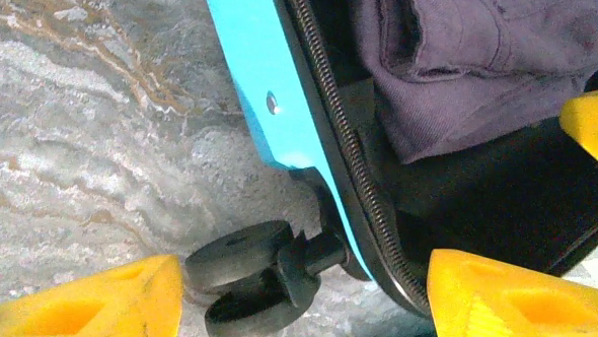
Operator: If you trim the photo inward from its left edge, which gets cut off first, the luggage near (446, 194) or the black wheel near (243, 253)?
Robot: the black wheel
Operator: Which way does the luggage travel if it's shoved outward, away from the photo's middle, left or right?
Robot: right
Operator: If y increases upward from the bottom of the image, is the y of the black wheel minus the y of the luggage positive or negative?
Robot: negative
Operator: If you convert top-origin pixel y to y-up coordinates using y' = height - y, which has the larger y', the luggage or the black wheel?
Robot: the luggage
